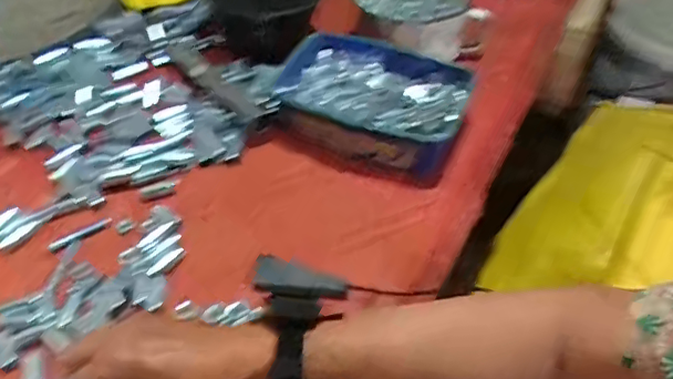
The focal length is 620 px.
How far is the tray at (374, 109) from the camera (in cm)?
70.4
